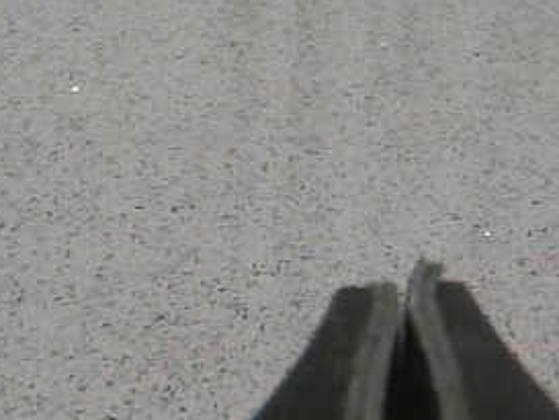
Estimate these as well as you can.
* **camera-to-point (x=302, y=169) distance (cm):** 43.5
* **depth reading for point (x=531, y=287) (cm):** 38.1
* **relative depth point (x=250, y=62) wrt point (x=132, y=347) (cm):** 13.8
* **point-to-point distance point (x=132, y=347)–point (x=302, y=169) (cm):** 11.5
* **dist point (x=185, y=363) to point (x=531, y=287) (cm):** 13.2
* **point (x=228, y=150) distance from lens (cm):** 44.4
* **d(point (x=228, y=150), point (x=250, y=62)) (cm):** 7.2
